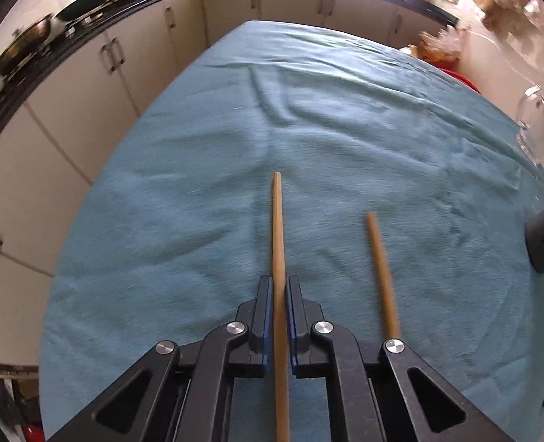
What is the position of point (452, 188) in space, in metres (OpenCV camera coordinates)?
(0.168, -0.031, 0.163)

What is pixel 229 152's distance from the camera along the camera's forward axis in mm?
168

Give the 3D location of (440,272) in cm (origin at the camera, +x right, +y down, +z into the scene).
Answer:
(12.4, 3.7, 13.2)

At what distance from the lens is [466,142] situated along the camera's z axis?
196 millimetres

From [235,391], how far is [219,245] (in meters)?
0.089

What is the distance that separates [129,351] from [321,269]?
5.21 inches

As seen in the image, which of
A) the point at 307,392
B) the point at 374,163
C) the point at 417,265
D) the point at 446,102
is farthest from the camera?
the point at 446,102

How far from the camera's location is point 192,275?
0.422ft

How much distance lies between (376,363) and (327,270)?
2.90 inches

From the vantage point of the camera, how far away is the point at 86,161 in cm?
63.0

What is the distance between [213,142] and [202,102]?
0.201 ft

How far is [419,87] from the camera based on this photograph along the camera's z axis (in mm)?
239

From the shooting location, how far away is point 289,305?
9.3cm

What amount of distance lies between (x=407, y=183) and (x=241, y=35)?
33.4 cm

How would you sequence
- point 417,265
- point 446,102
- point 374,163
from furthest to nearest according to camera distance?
point 446,102 → point 374,163 → point 417,265

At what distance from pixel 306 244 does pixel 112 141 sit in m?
0.975

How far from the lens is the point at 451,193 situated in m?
0.161

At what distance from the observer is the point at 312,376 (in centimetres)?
6.7

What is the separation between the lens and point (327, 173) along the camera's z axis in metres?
0.162

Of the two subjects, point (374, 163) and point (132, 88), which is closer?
point (374, 163)

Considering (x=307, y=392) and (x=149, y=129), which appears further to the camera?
(x=149, y=129)

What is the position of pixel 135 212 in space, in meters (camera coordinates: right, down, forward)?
(-0.099, -0.006, 0.144)

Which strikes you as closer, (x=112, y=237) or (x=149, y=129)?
(x=112, y=237)
